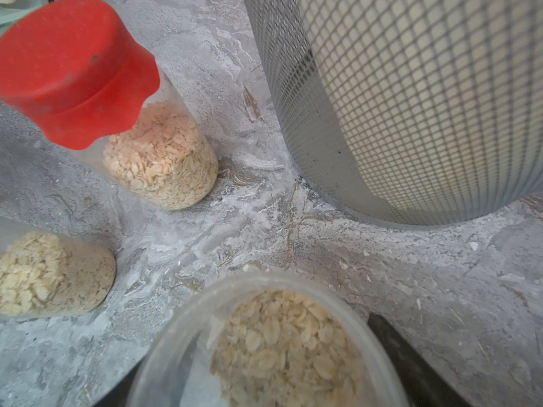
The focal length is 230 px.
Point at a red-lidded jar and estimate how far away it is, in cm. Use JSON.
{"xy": [68, 68], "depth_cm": 10.0}
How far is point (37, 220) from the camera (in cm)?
23.4
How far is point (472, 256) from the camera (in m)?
0.169
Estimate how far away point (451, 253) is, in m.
0.171
